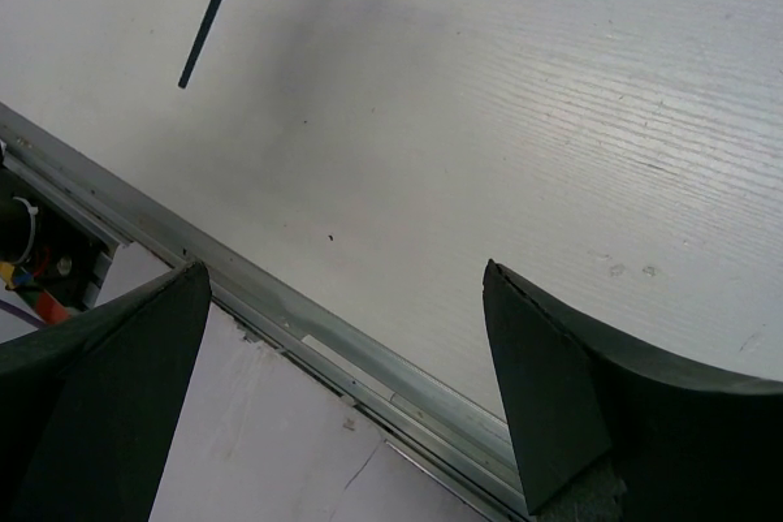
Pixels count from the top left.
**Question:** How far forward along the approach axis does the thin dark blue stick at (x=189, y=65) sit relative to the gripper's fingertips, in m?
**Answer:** The approach depth from the fingertips to the thin dark blue stick at (x=189, y=65) is about 0.284 m.

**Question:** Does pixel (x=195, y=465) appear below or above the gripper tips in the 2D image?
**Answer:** Pixel (x=195, y=465) appears below the gripper tips in the 2D image.

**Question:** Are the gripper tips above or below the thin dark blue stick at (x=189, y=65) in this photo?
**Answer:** In the photo, the gripper tips are below the thin dark blue stick at (x=189, y=65).

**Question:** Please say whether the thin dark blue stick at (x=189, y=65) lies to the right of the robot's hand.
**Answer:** no

